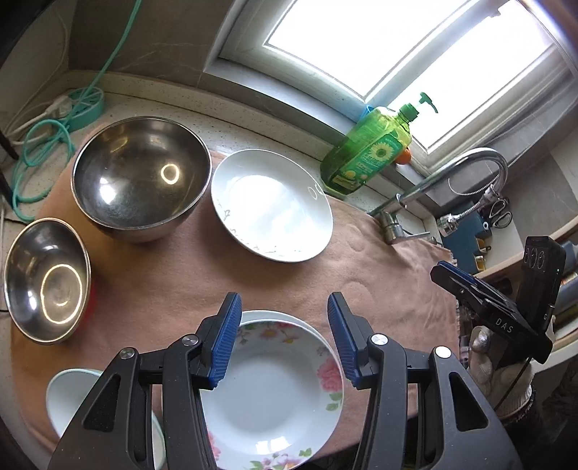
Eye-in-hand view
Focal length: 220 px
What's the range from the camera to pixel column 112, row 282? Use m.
Somewhere near 0.173 m.

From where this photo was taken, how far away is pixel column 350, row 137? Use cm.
Depth: 39.5 cm.

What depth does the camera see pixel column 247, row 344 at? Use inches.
Depth: 7.9 in.

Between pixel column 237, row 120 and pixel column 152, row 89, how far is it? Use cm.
Approximately 19.8 cm.

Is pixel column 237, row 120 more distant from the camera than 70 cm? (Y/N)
N

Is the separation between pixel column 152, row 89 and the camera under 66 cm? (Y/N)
Y

